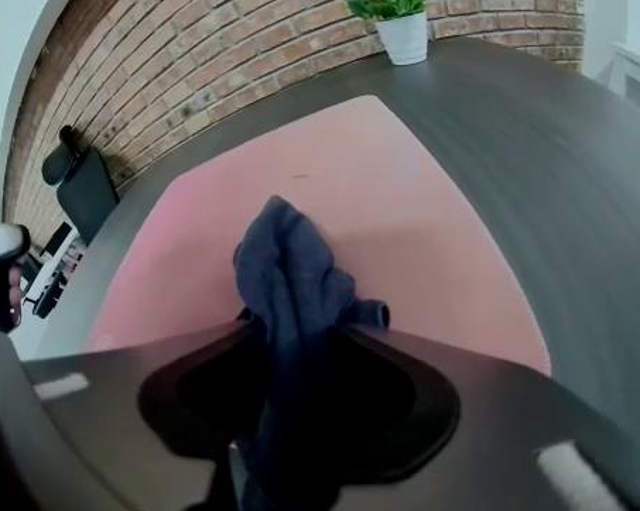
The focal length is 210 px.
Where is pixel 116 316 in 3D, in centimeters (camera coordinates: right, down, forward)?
(-25.2, 9.0, 20.4)

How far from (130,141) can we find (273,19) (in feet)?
2.314

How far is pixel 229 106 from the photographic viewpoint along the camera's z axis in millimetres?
529

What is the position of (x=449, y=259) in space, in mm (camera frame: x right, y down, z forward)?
(79, 4, 122)

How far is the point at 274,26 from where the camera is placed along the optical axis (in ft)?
1.149

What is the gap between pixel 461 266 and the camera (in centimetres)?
11.7

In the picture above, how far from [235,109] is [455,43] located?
25.99 inches

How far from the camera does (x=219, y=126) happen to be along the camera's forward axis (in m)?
0.524

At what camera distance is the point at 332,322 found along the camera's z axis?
109 millimetres

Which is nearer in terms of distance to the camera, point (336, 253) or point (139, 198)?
point (336, 253)

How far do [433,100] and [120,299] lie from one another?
0.491 metres

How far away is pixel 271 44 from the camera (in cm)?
39.0

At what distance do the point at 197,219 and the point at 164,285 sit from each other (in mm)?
96

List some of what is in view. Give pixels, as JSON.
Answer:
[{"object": "plant", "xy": [400, 10]}]

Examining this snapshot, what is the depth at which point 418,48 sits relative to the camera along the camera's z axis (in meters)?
0.282

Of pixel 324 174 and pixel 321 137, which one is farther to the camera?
pixel 321 137

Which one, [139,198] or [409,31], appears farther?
[139,198]

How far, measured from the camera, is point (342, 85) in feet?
1.159
